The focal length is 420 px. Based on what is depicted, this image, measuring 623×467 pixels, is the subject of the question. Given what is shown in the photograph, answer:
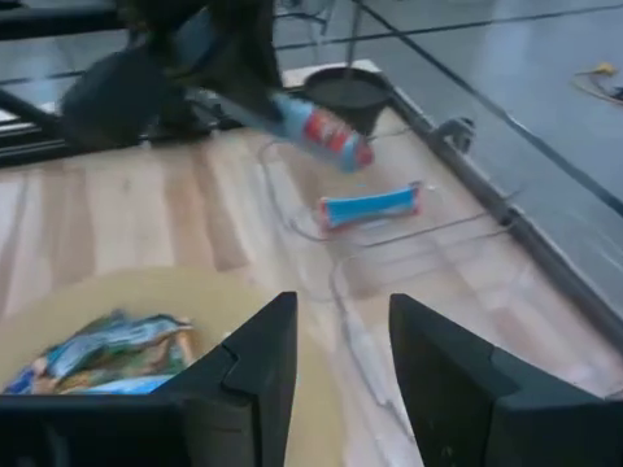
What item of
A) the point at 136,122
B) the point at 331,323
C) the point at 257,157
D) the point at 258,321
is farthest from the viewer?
the point at 257,157

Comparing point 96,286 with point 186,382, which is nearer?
point 186,382

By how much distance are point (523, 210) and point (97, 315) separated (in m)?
0.520

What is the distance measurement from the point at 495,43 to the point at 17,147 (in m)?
3.648

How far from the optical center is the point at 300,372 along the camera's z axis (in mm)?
395

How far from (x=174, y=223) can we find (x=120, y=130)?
349 millimetres

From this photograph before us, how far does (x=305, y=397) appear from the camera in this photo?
0.378m

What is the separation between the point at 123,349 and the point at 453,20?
4.118 meters

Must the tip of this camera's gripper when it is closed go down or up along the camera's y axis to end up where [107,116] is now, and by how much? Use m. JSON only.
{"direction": "up", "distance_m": 0.073}

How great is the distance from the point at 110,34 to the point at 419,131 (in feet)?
2.527

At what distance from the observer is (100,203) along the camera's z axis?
55.8 cm

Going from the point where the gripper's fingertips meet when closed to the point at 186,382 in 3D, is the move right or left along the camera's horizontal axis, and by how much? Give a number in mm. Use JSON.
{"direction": "left", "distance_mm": 27}

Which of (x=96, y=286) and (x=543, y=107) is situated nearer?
(x=96, y=286)

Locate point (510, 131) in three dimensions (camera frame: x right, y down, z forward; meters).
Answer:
(1.151, -0.588, 2.450)

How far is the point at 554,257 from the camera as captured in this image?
0.493m

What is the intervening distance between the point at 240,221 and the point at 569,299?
0.391m

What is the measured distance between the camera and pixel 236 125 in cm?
69.3

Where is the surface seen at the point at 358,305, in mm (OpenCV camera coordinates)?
(50, 77, 452)

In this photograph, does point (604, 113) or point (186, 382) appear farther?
point (604, 113)

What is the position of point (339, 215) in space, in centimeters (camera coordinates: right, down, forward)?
(3.4, -2.2, 52.8)

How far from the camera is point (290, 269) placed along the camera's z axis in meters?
0.484

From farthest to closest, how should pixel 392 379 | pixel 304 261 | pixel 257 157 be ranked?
pixel 257 157, pixel 304 261, pixel 392 379

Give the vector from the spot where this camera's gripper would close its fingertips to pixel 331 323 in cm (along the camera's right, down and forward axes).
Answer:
(1.2, 7.4, 32.6)

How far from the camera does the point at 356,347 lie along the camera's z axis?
0.417 meters

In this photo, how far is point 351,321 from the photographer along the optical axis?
17.25 inches

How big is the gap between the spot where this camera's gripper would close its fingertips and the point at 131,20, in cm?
19.7

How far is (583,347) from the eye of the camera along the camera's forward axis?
424mm
